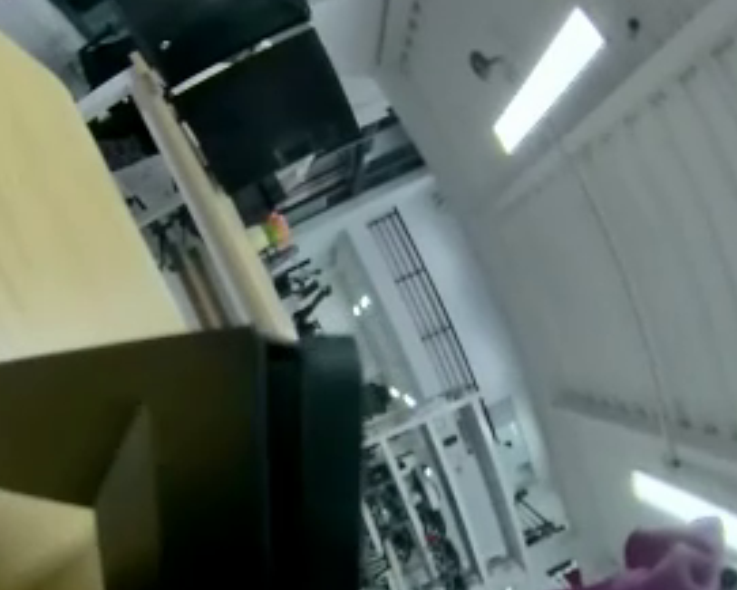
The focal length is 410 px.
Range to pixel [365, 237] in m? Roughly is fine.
5.1

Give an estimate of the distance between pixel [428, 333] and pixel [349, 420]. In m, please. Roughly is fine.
5.1

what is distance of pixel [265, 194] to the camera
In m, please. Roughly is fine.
3.3

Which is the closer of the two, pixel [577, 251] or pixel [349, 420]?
pixel [349, 420]

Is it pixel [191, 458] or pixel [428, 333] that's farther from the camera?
pixel [428, 333]

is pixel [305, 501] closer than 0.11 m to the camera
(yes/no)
Yes.

